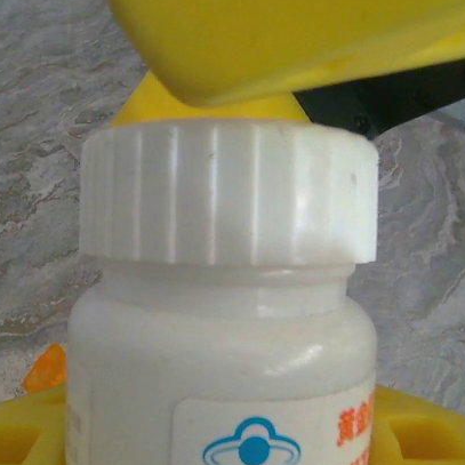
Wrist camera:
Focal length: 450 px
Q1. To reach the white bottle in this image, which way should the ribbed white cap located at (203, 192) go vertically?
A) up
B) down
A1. B

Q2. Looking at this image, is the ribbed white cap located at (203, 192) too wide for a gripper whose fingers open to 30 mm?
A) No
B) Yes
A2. A

